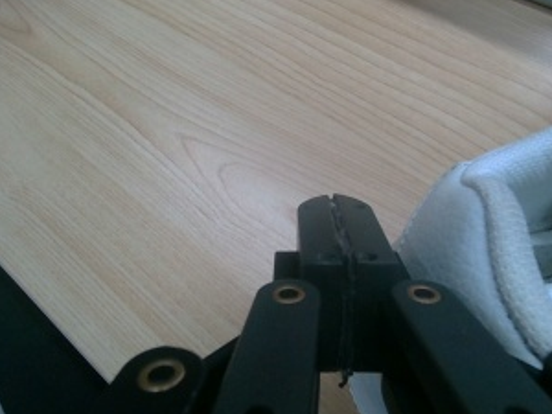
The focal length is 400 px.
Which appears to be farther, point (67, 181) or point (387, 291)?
point (67, 181)

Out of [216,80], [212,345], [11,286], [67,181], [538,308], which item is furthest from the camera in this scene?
[216,80]

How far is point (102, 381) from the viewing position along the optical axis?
16.0cm

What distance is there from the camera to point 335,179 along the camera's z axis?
0.192 meters

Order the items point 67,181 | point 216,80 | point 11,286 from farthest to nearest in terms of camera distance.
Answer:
point 216,80 → point 67,181 → point 11,286

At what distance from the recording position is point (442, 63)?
8.63 inches

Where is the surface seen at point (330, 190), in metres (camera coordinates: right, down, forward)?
(0.026, -0.008, 0.189)

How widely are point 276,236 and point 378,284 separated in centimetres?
10.4

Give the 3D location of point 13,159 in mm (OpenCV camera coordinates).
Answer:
(-137, -25, 215)

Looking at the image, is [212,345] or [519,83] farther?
[519,83]

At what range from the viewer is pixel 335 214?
116 millimetres

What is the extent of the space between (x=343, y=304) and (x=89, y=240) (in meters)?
0.148

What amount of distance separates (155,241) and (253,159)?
6.1 cm

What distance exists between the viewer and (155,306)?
0.564 ft

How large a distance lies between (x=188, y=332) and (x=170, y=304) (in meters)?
0.015

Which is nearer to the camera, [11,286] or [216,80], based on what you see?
[11,286]

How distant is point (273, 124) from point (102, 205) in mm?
94

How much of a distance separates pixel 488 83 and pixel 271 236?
14.5cm

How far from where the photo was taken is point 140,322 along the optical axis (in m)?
0.169

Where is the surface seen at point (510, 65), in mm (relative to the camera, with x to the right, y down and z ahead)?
(131, -79, 214)

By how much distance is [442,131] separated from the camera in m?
0.199

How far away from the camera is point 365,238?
0.090 metres

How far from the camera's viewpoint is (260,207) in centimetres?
18.8
